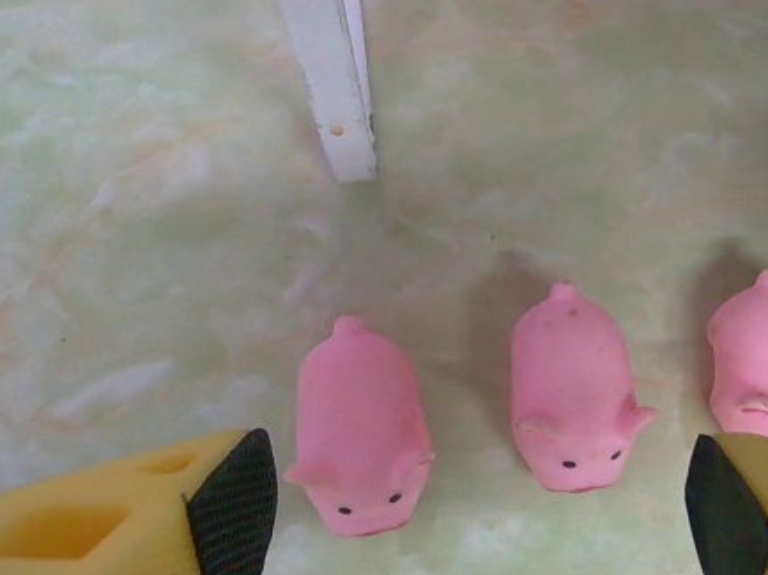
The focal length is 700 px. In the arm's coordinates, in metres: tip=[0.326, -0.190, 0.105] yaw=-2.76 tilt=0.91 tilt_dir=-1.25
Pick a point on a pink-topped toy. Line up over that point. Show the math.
Pink-topped toy: at (363, 448)
Spot straight below the gripper: (454, 457)
Offset right in the image: about -0.022 m
Offset up in the image: about 0.000 m
Image right, in the arm's axes = (cos(yaw), sin(yaw)) = (cos(-2.76), sin(-2.76)) = (-0.928, -0.372)
Image up, in the arm's axes = (-sin(yaw), cos(yaw)) = (0.372, -0.928)
Move = offset right * image right + offset up * image up = -0.022 * (-0.928, -0.372) + 0.000 * (0.372, -0.928) = (0.020, 0.008) m
New position = tip + move = (0.326, -0.190) + (0.020, 0.008) = (0.346, -0.182) m
Length of the move = sqrt(0.020^2 + 0.008^2) = 0.022 m
Already lined up (within 0.02 m)? 0.022 >= 0.02, so no
